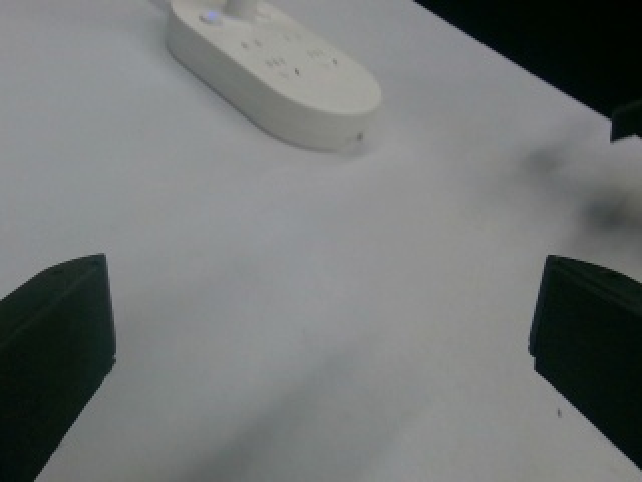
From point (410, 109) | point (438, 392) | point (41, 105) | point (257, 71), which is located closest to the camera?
point (438, 392)

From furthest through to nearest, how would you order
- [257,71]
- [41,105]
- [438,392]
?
[257,71] → [41,105] → [438,392]

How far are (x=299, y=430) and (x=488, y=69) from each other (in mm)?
482

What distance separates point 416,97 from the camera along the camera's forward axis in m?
0.404

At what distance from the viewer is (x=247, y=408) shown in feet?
0.551

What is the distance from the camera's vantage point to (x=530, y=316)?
0.259 m

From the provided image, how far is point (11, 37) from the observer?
0.868 ft

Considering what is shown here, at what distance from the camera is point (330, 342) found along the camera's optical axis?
20.1 centimetres

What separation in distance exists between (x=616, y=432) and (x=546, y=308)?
0.023m

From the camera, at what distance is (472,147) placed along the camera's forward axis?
1.232ft

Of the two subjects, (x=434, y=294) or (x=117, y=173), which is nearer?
(x=117, y=173)

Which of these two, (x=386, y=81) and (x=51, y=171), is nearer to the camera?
(x=51, y=171)

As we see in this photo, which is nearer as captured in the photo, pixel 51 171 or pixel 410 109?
pixel 51 171

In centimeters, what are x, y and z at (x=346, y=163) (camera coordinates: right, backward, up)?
(1.6, -29.8, 5.2)

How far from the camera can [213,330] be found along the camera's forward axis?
18.4cm

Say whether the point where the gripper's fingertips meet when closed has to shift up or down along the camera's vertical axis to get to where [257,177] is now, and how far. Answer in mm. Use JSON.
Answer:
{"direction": "up", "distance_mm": 45}

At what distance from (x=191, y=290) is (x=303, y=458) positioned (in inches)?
3.33

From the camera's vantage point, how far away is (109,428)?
0.145m

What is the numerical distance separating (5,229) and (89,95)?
4.47 inches

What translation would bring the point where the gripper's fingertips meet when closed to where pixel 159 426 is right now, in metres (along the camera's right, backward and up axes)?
(-0.057, -0.038, -0.060)

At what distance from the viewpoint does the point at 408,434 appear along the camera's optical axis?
0.185 m

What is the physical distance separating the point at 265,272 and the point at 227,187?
6.0 cm

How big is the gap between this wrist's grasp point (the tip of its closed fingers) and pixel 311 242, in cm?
12.6

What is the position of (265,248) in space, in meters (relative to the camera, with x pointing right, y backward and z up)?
(-0.029, -0.225, -0.004)

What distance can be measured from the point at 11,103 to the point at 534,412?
31.8 cm

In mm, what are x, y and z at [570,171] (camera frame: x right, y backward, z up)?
(222, -409, 62)

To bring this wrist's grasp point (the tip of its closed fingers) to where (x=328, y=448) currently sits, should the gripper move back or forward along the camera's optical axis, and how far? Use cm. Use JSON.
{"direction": "forward", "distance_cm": 5.5}
